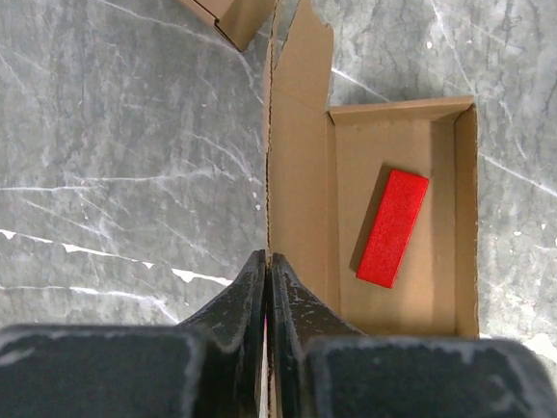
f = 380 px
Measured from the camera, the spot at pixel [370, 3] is 28.7 cm away.
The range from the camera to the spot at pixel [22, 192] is 36.4 cm.
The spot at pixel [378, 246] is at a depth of 28.4 cm.
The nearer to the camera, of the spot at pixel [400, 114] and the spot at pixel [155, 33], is the spot at pixel [400, 114].
